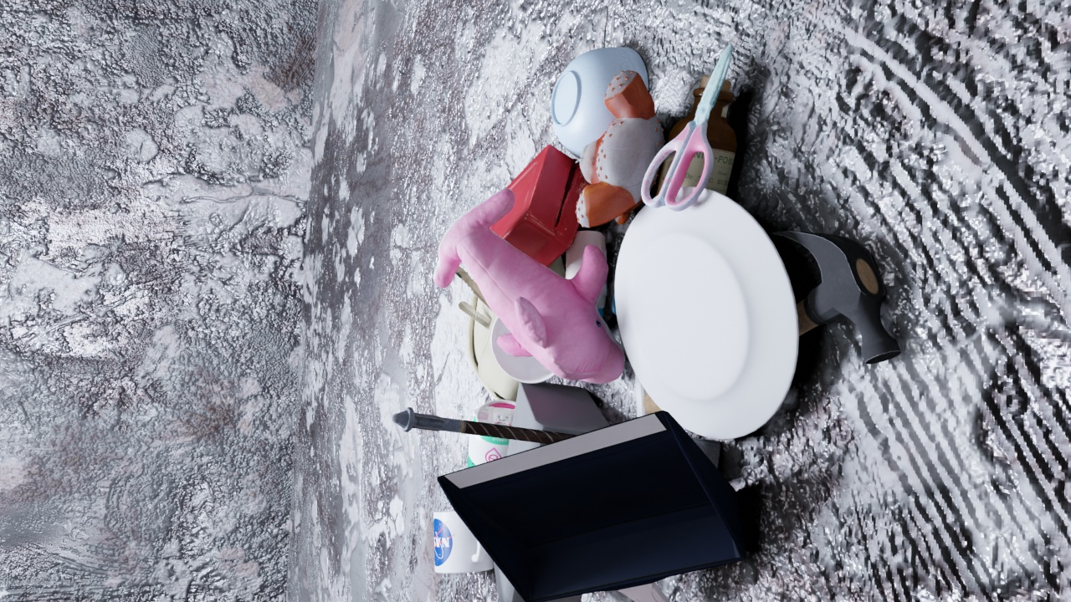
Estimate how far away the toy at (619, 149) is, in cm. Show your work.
Endpoints: (641, 76), (582, 227)
Actual size ≈ 17.6 cm
Apparent size = √((641 − 582)² + (227 − 76)²) = 162 px
Focal length ≈ 770 px
Distance from the camera = focal length × actual size ÷ apparent size = 770 × 17.6 ÷ 162 = 83.7 cm
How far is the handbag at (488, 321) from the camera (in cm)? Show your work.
Endpoints: (562, 257), (497, 397)
Actual size ≈ 21.9 cm
Apparent size = √((562 − 497)² + (397 − 257)²) = 154 px
Distance from the camera = focal length × actual size ÷ apparent size = 770 × 21.9 ÷ 154 = 109.5 cm
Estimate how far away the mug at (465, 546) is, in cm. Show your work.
Endpoints: (453, 511), (453, 573)
Actual size ≈ 9.7 cm
Apparent size = 573 − 511 = 62 px
Distance from the camera = focal length × actual size ÷ apparent size = 770 × 9.7 ÷ 62 = 120.5 cm
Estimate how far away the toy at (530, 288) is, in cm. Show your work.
Endpoints: (439, 243), (624, 357)
Actual size ≈ 24.6 cm
Apparent size = √((624 − 439)² + (357 − 243)²) = 217 px
Distance from the camera = focal length × actual size ÷ apparent size = 770 × 24.6 ÷ 217 = 87.3 cm
